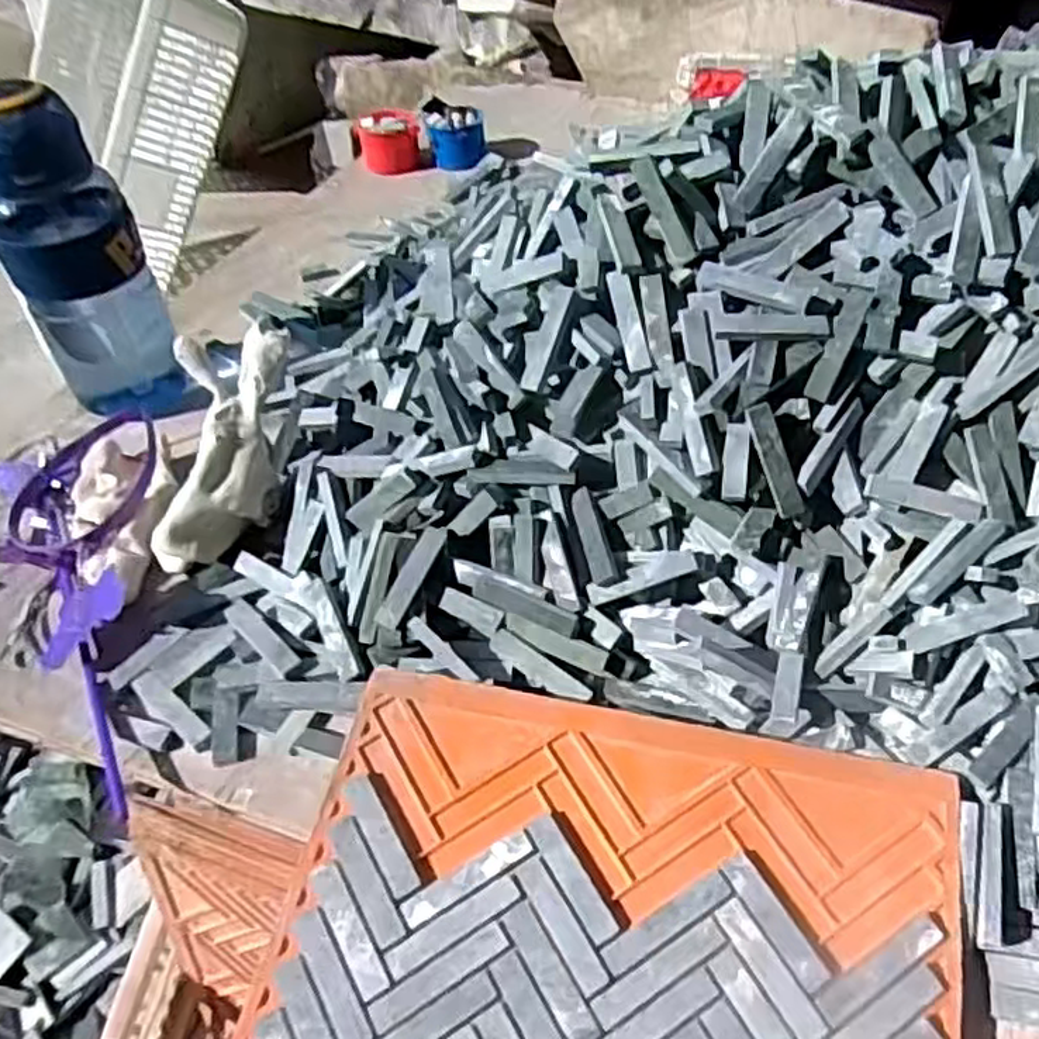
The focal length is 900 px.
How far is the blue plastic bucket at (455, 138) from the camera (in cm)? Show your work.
Endpoints: (455, 106), (455, 172)
Actual size: about 6.9 cm
Apparent size = 172 - 106 = 66 px
Distance from the camera = focal length * actual size / apparent size = 900 * 6.9 / 66 = 94.1 cm
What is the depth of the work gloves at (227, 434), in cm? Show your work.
Endpoints: (251, 324), (223, 554)
Actual size: about 14.0 cm
Apparent size = sqrt((251 - 223)^2 + (554 - 324)^2) = 232 px
Distance from the camera = focal length * actual size / apparent size = 900 * 14.0 / 232 = 54.3 cm
